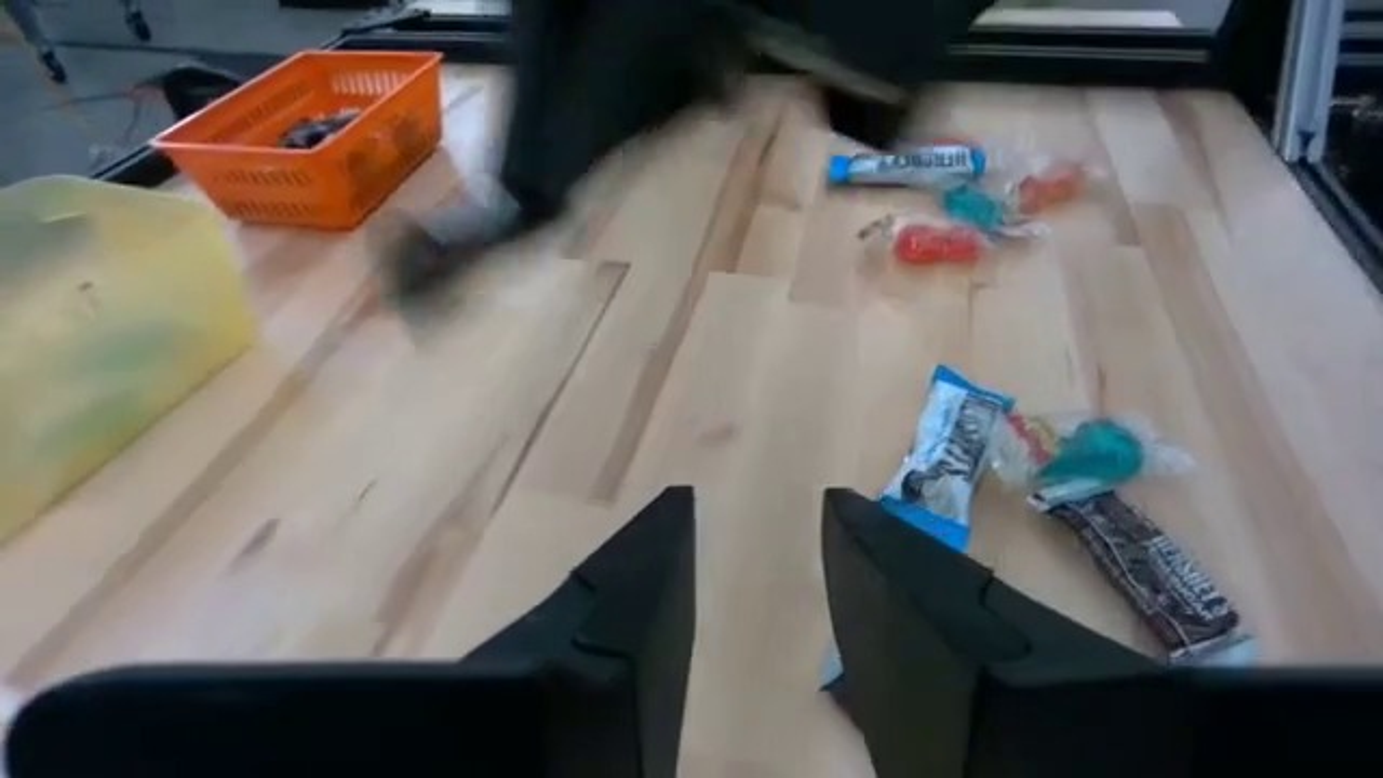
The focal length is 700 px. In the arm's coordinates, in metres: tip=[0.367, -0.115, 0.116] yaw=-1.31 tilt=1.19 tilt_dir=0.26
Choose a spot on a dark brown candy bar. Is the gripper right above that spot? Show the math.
Dark brown candy bar: at (1174, 595)
Spot straight below the gripper: below the picture
Error right in the picture ≈ 0.138 m
Error up in the picture ≈ 0.050 m
Picture right, in the arm's axes = (cos(yaw), sin(yaw)) = (cos(-1.31), sin(-1.31)) = (0.258, -0.966)
Picture up, in the arm's axes = (-sin(yaw), cos(yaw)) = (0.966, 0.258)
Move = error right * picture right + error up * picture up = 0.138 * (0.258, -0.966) + 0.050 * (0.966, 0.258) = (0.084, -0.120) m
Goal = tip + move = (0.367, -0.115) + (0.084, -0.120) = (0.451, -0.235) m
Length of the move = sqrt(0.084^2 + (-0.120)^2) = 0.146 m
Lined up (within 0.02 m)? 0.146 >= 0.02, so no
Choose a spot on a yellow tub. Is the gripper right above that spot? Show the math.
Yellow tub: at (126, 320)
Spot straight below the gripper: below the picture
Error right in the picture ≈ -0.247 m
Error up in the picture ≈ 0.165 m
Picture right, in the arm's axes = (cos(yaw), sin(yaw)) = (cos(-1.31), sin(-1.31)) = (0.258, -0.966)
Picture up, in the arm's axes = (-sin(yaw), cos(yaw)) = (0.966, 0.258)
Move = error right * picture right + error up * picture up = -0.247 * (0.258, -0.966) + 0.165 * (0.966, 0.258) = (0.096, 0.281) m
Goal = tip + move = (0.367, -0.115) + (0.096, 0.281) = (0.463, 0.166) m
Length of the move = sqrt(0.096^2 + 0.281^2) = 0.297 m
Lined up (within 0.02 m)? 0.297 >= 0.02, so no
